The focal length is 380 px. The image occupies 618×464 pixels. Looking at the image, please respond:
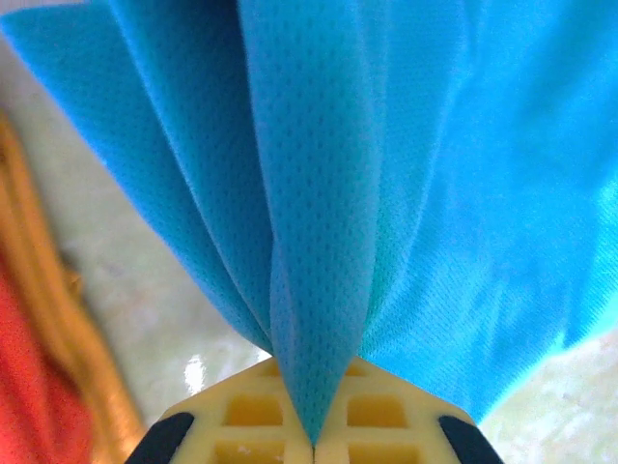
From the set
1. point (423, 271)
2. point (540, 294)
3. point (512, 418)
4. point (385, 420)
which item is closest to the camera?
point (385, 420)

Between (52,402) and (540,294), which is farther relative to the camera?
(540,294)

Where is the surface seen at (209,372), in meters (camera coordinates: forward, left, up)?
(0.192, 0.051, -0.072)

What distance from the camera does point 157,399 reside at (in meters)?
0.192

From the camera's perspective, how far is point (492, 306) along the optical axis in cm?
19.9

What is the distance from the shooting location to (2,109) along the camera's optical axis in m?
0.151

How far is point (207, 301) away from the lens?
18.2 centimetres

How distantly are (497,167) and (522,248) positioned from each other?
0.151 feet

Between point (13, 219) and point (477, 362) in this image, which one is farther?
point (477, 362)

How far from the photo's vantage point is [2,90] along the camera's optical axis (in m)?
0.150

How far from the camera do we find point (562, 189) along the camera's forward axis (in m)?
0.193

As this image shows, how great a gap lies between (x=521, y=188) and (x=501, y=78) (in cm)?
5.5

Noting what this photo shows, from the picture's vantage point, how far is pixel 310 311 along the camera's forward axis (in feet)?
0.235

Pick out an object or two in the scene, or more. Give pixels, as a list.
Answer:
- cloth (386, 174)

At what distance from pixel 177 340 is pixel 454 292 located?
138 mm

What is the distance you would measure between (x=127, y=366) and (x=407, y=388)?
0.524 feet

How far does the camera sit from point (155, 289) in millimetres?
178

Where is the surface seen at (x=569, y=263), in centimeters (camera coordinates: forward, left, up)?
(19.9, -13.8, -1.7)
